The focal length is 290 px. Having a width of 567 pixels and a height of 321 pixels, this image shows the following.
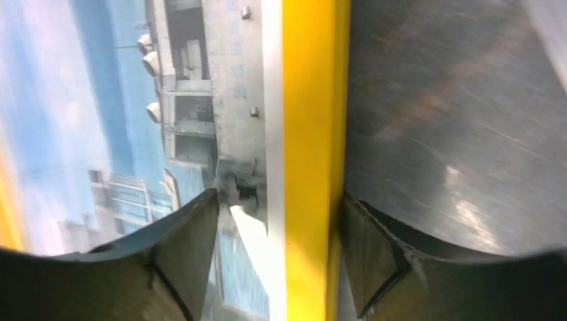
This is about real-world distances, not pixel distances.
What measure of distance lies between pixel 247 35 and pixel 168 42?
0.170 feet

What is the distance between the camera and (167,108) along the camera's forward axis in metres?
0.169

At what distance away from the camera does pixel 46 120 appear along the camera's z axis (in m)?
0.230

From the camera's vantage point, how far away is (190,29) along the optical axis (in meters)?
0.148

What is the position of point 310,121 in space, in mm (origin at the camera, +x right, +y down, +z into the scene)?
(11, -16, 113)

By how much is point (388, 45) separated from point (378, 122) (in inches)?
1.38

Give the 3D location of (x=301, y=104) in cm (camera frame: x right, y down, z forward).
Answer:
(0.7, -2.2, 11.2)

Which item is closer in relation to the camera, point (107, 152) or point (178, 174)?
point (178, 174)

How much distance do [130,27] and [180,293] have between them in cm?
15.4

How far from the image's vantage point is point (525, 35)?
0.360ft

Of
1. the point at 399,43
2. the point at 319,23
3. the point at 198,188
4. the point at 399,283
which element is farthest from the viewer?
the point at 198,188

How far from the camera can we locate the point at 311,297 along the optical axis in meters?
0.132

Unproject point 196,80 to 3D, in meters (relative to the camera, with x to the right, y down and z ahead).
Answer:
(-0.046, -0.043, 0.154)

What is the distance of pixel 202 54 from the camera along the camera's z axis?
0.486ft

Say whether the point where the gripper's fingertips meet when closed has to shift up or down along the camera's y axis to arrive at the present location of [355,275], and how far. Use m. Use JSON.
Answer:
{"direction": "down", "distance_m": 0.029}

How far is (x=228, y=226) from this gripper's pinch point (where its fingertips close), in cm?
3.8

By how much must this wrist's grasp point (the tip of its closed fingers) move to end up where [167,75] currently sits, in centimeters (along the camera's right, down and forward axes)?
(-6.3, -6.6, 1.3)

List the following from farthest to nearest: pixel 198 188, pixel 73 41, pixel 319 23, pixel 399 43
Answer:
pixel 73 41
pixel 198 188
pixel 399 43
pixel 319 23

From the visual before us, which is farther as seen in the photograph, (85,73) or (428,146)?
(85,73)

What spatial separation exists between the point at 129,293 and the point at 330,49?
0.095 meters

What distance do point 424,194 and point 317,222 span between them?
0.057m

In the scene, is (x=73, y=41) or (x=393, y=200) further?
(x=73, y=41)

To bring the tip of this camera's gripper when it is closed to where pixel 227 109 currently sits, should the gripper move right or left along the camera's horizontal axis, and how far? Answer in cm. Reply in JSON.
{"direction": "left", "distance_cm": 2.6}

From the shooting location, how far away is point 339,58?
0.374 ft

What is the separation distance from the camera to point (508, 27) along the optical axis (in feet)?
0.364

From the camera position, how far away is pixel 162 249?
0.077 meters

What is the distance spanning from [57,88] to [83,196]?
8.5 cm
